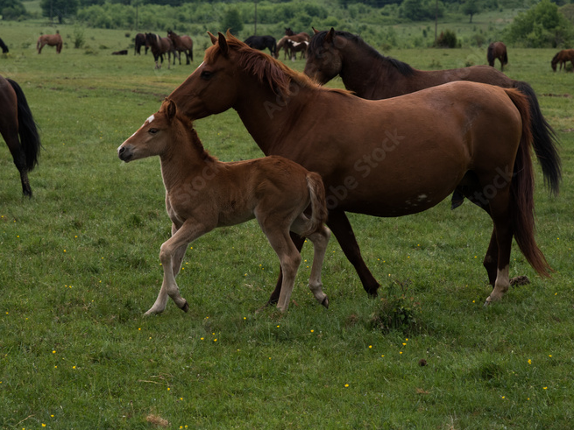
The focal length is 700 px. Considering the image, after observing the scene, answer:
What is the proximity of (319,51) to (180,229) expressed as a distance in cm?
442

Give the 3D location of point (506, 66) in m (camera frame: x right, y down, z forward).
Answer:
(11.01, -7.43, 35.60)

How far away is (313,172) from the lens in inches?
253

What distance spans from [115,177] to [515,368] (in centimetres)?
848

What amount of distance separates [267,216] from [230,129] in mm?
12192

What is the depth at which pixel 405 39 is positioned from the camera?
5836 cm

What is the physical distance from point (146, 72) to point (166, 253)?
96.7ft

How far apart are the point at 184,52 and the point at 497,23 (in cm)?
4977

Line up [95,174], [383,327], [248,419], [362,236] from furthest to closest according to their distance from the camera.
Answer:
1. [95,174]
2. [362,236]
3. [383,327]
4. [248,419]

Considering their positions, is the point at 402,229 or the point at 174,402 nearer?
the point at 174,402

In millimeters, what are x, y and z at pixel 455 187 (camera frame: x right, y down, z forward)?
(1719, -279, 7258)

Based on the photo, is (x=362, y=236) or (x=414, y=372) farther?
(x=362, y=236)

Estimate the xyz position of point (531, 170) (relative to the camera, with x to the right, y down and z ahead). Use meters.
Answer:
(2.56, -0.47, 7.46)

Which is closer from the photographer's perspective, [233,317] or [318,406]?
[318,406]

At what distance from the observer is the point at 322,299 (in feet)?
22.6

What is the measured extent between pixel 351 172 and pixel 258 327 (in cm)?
170

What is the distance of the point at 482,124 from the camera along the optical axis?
7030 mm

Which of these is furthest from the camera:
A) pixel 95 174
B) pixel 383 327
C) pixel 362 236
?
pixel 95 174

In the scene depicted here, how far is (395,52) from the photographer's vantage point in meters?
45.0

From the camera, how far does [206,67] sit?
21.7 feet

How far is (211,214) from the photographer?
21.2 ft

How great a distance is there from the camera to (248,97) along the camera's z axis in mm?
6707

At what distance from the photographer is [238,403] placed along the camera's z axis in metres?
5.01
